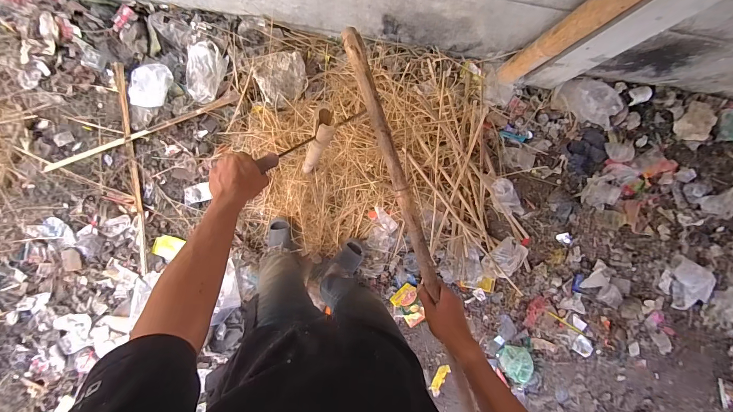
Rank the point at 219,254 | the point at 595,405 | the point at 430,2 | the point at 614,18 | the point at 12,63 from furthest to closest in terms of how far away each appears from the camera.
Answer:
the point at 595,405
the point at 12,63
the point at 430,2
the point at 614,18
the point at 219,254

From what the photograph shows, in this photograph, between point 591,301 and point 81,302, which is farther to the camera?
point 591,301

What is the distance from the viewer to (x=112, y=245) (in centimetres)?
133.3

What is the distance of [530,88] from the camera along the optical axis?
152.0 cm

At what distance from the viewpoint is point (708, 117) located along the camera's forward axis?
1.482 meters

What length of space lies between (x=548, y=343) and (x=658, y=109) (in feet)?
4.132

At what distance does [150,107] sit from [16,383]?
125.7cm

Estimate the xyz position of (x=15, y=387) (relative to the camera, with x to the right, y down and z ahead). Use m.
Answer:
(-1.441, 0.743, 1.272)

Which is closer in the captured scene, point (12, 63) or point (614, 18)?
point (614, 18)

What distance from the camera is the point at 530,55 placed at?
1257 millimetres

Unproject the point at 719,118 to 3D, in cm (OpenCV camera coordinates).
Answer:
(173.8, -43.0, 152.8)

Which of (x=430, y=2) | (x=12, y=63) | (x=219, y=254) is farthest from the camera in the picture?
(x=12, y=63)

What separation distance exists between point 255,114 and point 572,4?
1247 millimetres

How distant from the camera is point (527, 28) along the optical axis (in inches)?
48.45

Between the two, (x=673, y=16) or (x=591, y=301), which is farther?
(x=591, y=301)

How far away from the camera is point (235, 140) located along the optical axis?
1362mm

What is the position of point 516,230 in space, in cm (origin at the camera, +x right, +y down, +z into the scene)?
(71.5, 11.9, 148.1)

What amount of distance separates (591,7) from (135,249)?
1.938 metres

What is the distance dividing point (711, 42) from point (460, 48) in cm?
89.0

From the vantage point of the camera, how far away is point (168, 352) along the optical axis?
0.325m

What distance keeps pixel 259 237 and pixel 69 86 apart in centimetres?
99.7

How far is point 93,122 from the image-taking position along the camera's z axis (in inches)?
51.48

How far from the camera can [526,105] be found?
1.510 metres
